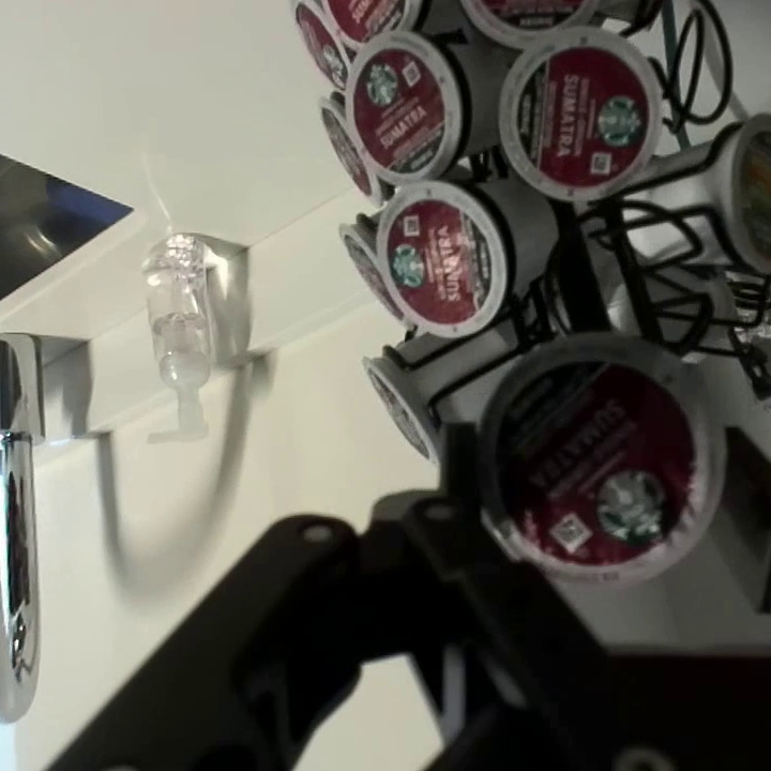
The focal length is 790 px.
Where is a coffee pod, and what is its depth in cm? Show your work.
Position in the image: (599, 429)
Edges: (602, 333), (602, 583)
Size in the image = 583 - 333 = 250 px
Physical size: about 4.9 cm
Depth = focal length * physical size / size in the image = 790 * 4.9 / 250 = 15.5 cm
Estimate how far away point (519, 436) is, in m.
0.153
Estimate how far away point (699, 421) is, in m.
0.148
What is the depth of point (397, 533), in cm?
12.4
